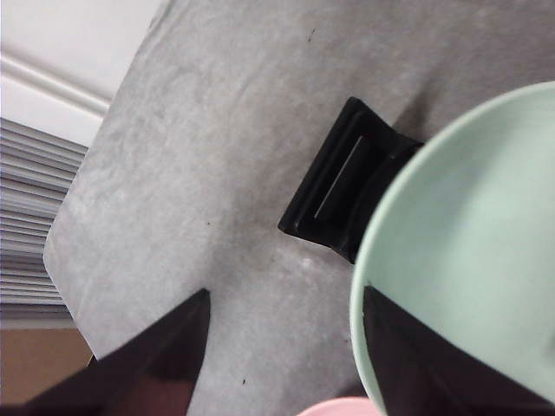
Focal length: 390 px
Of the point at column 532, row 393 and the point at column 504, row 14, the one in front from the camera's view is the point at column 532, row 393.
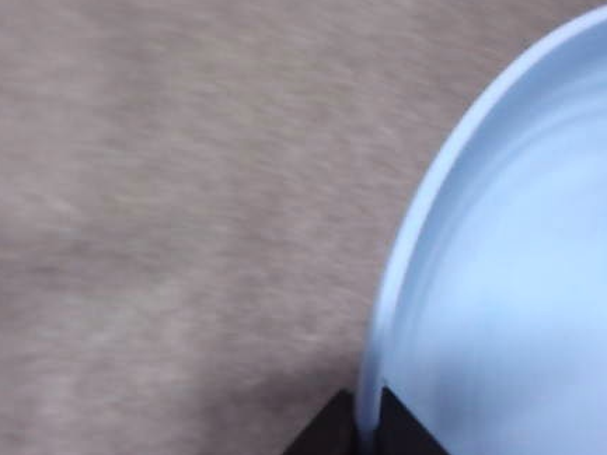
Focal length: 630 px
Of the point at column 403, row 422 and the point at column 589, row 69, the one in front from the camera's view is the point at column 403, row 422.
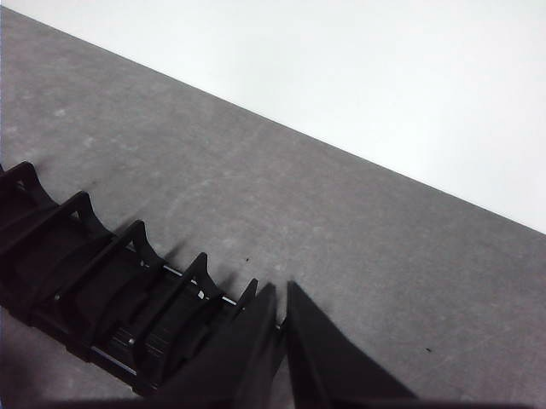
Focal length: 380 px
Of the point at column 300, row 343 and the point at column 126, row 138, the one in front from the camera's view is the point at column 300, row 343.
